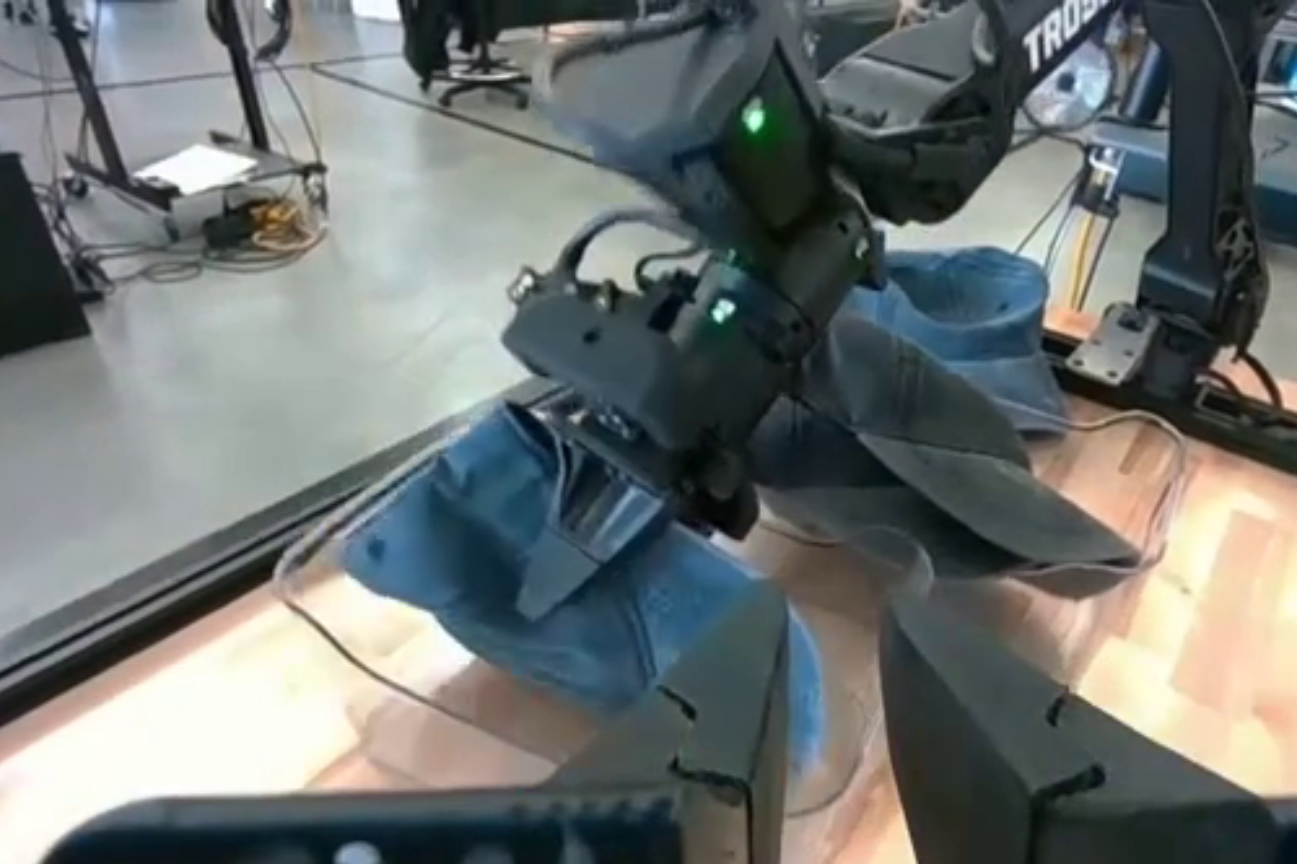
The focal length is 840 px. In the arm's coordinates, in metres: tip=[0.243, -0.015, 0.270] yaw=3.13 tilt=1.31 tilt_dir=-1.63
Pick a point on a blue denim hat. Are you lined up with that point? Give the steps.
Blue denim hat: pixel (610, 618)
Where the gripper would land if lowered straight down: below the image
Gap right in the image ≈ -0.043 m
Gap up in the image ≈ 0.158 m
Image right, in the arm's axes = (cos(yaw), sin(yaw)) = (cos(3.13), sin(3.13)) = (-1.000, 0.012)
Image up, in the arm's axes = (-sin(yaw), cos(yaw)) = (-0.012, -1.000)
Move = gap right * image right + gap up * image up = -0.043 * (-1.000, 0.012) + 0.158 * (-0.012, -1.000) = (0.041, -0.159) m
New position = tip + move = (0.243, -0.015) + (0.041, -0.159) = (0.284, -0.174) m
Length of the move = sqrt(0.041^2 + (-0.159)^2) = 0.164 m
Lined up (within 0.02 m)? 0.164 >= 0.02, so no
